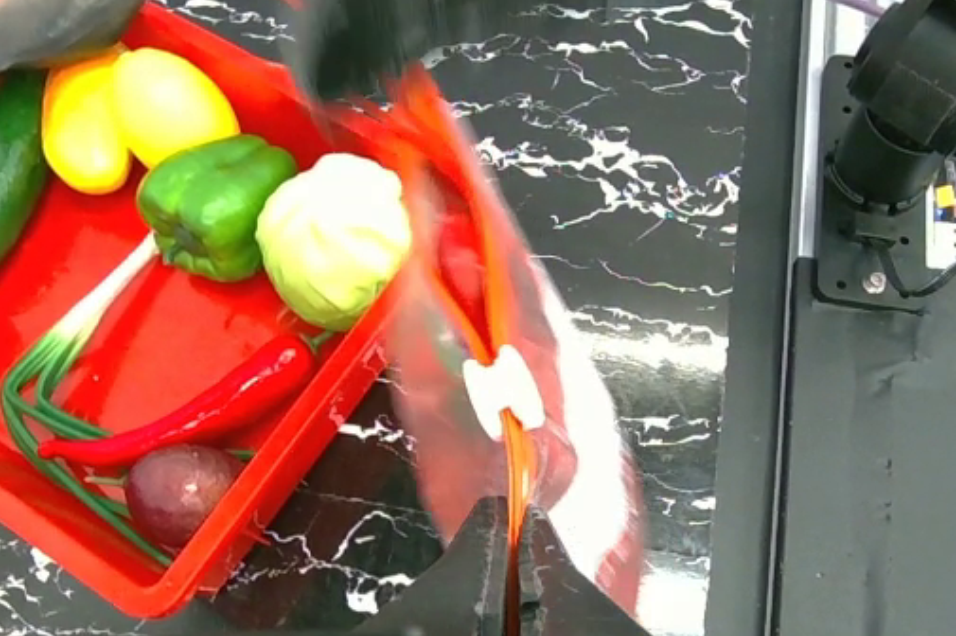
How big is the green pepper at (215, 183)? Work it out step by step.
Actual size ~ 8.6 cm
Opposite edges: (183, 267), (234, 137)
Apparent size = sqrt((234 - 183)**2 + (267 - 137)**2) = 140 px
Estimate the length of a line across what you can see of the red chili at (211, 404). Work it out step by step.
Actual size ~ 13.9 cm
Opposite edges: (82, 463), (313, 358)
Apparent size = sqrt((313 - 82)**2 + (463 - 358)**2) = 254 px
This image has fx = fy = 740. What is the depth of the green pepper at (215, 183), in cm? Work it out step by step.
Depth = focal length * actual size / apparent size = 740 * 8.6 / 140 = 45.5 cm
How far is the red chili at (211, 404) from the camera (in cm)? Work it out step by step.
Depth = focal length * actual size / apparent size = 740 * 13.9 / 254 = 40.5 cm
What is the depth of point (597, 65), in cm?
54.1
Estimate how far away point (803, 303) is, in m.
0.47
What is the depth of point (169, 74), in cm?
44.4
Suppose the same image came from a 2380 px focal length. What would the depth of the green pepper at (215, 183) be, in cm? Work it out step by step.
Depth = focal length * actual size / apparent size = 2380 * 8.6 / 140 = 146.2 cm
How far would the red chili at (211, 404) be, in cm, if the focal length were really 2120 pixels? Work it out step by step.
Depth = focal length * actual size / apparent size = 2120 * 13.9 / 254 = 116.0 cm
